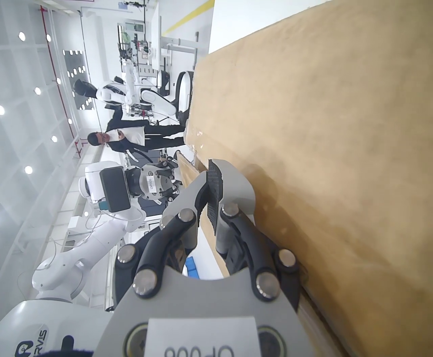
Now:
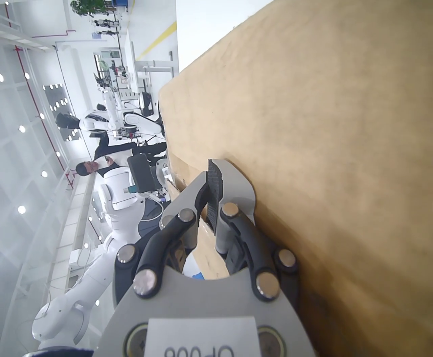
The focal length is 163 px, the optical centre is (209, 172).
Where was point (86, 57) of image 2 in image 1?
[109, 27]
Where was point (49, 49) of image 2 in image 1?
[73, 13]
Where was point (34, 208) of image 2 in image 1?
[40, 171]
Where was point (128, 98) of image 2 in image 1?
[146, 75]
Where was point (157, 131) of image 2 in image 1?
[172, 112]
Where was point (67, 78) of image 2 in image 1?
[88, 46]
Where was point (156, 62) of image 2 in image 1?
[182, 41]
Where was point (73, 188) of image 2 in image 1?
[80, 156]
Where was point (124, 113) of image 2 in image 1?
[142, 89]
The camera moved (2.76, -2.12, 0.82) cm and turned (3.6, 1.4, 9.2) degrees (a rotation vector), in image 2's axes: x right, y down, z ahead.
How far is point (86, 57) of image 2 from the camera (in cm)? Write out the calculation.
Match in image 1: (109, 27)
Lens distortion: too large to triangulate
Estimated depth: about 521.2 cm
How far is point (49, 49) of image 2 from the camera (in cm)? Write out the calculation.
Match in image 1: (73, 13)
Lens distortion: too large to triangulate
Estimated depth: about 470.8 cm
